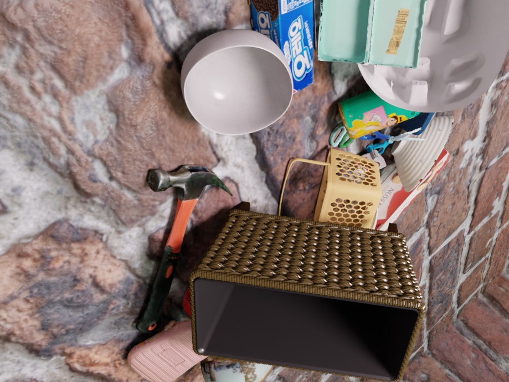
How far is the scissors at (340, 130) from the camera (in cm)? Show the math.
Opposite edges: (352, 97), (341, 148)
Real size across the line of sight ≈ 9.3 cm
Size in the image = √((352 − 341)² + (148 − 97)²) = 52 px
Focal length ≈ 510 px
Distance from the camera = focal length × real size ÷ size in the image = 510 × 9.3 ÷ 52 = 91.2 cm
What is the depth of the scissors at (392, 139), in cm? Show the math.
Opposite edges: (367, 145), (420, 130)
Real size across the line of sight ≈ 10.4 cm
Size in the image = √((420 − 367)² + (145 − 130)²) = 55 px
Distance from the camera = focal length × real size ÷ size in the image = 510 × 10.4 ÷ 55 = 96.4 cm
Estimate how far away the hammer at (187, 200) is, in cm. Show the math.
Opposite edges: (219, 178), (134, 326)
Real size across the line of sight ≈ 26.6 cm
Size in the image = √((219 − 134)² + (326 − 178)²) = 171 px
Distance from the camera = focal length × real size ÷ size in the image = 510 × 26.6 ÷ 171 = 79.3 cm
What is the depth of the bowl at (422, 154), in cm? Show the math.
Opposite edges: (452, 117), (401, 183)
Real size across the line of sight ≈ 17.1 cm
Size in the image = √((452 − 401)² + (183 − 117)²) = 83 px
Distance from the camera = focal length × real size ÷ size in the image = 510 × 17.1 ÷ 83 = 105.1 cm
